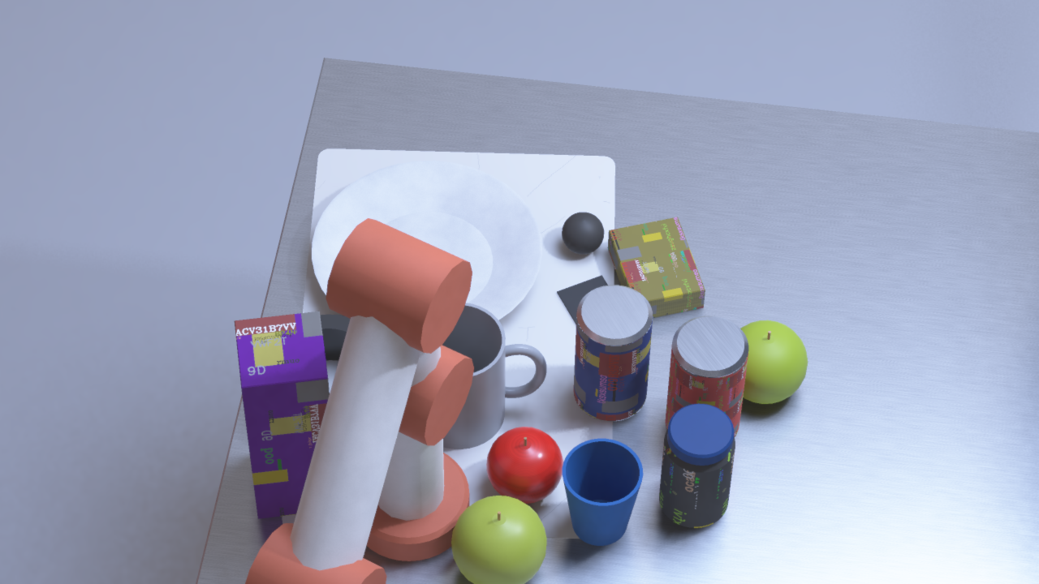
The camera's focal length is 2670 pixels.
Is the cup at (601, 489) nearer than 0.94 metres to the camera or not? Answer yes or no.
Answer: No.
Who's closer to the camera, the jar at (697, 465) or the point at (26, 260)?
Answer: jar at (697, 465)
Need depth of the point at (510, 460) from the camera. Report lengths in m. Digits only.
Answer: 2.29
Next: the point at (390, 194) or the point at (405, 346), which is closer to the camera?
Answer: point at (405, 346)
